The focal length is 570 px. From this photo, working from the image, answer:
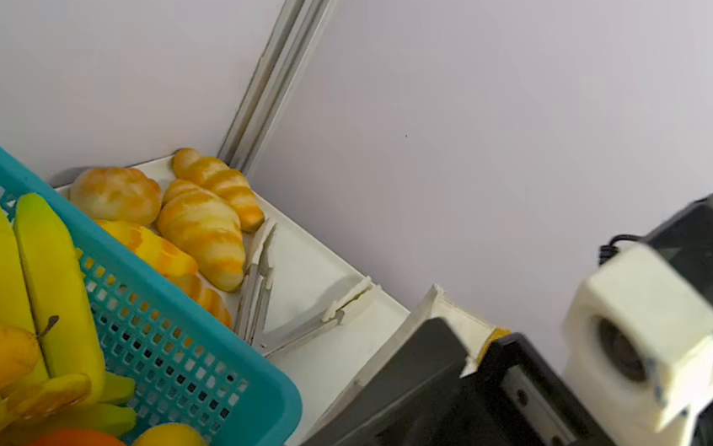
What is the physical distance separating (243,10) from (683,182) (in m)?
0.536

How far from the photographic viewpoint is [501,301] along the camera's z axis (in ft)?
2.370

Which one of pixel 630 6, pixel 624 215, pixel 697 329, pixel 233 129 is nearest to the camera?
pixel 697 329

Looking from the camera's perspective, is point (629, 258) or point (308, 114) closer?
point (629, 258)

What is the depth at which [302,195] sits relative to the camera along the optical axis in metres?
0.852

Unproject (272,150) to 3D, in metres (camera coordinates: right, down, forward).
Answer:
(-0.103, -0.094, 0.860)

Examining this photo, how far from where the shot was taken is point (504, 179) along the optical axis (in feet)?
2.239

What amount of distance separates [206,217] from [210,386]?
0.235 metres

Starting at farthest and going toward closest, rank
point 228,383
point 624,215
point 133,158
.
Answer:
point 133,158 → point 624,215 → point 228,383

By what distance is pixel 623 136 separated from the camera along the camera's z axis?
591 mm

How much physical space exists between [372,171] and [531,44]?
0.871 feet

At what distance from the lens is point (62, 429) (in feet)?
1.469

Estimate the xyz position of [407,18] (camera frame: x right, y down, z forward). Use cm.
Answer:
(6.6, -23.2, 70.5)

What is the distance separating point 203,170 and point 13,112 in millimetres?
195

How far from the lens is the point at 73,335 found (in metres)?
0.485

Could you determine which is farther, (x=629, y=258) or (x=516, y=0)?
(x=516, y=0)

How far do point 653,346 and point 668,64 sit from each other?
0.546 m

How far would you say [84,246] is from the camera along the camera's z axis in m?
0.522

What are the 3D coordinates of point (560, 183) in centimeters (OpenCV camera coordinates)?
(24.2, -4.5, 64.4)

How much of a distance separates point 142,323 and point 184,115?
0.323 m

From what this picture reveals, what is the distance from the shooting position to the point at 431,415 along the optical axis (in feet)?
0.617

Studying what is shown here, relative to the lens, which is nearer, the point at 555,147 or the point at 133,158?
the point at 555,147

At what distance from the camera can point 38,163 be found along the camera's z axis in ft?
2.215
